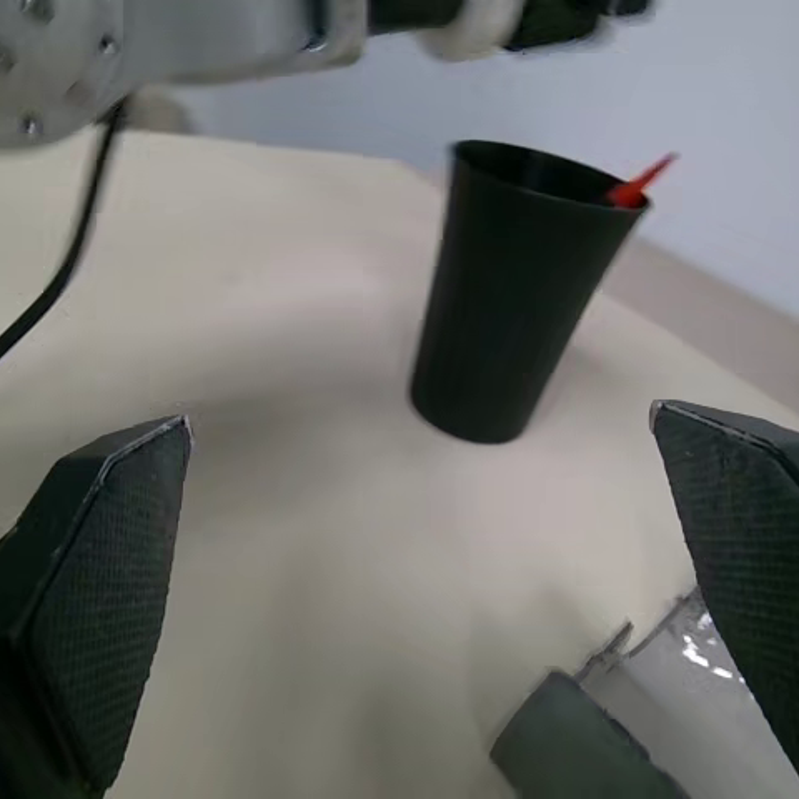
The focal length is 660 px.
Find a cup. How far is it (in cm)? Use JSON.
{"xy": [511, 298], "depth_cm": 25.2}
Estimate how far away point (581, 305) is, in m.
0.264
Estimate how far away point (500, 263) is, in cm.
24.5
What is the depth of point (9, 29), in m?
0.118
